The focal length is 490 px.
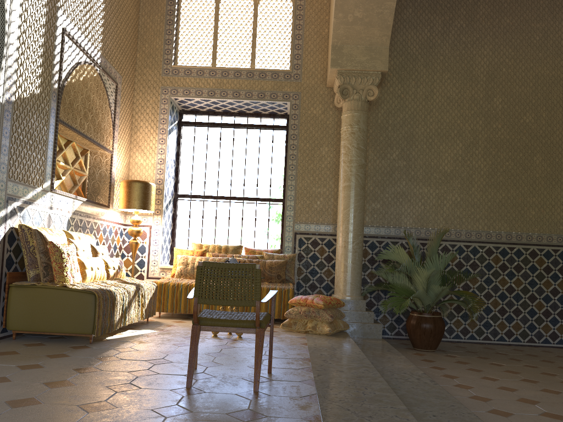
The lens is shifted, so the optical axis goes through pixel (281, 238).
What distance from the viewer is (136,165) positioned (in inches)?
446

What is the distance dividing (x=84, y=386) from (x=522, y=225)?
32.6 ft

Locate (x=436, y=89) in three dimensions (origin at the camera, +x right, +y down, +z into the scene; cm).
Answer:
(359, -344, 1125)

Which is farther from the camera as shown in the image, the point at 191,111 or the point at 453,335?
the point at 191,111

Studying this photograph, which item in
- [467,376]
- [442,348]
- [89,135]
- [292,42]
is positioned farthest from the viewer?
[292,42]

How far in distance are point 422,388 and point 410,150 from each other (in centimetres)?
673

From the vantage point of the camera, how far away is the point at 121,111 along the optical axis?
10.6m

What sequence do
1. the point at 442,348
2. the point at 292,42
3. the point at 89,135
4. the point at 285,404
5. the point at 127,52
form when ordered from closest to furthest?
the point at 285,404 < the point at 89,135 < the point at 442,348 < the point at 127,52 < the point at 292,42

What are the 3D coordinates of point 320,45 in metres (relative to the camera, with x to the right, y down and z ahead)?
(0.91, -4.49, 11.37)

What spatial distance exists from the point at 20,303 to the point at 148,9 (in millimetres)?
8014

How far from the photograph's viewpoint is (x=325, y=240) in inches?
438

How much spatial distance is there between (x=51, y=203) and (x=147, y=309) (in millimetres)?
2426

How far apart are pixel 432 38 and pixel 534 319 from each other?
684 cm

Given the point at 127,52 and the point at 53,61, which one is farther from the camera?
the point at 127,52

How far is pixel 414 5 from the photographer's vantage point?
11370 mm

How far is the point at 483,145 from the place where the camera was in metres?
11.2

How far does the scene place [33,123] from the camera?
7.16 m

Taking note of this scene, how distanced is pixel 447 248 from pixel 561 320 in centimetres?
297

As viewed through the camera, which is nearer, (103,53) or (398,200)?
(103,53)

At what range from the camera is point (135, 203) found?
10.1 metres

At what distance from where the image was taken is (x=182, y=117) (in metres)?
12.4

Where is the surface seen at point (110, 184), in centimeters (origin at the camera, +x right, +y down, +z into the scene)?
(-357, -112, 1019)

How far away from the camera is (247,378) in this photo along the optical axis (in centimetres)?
508
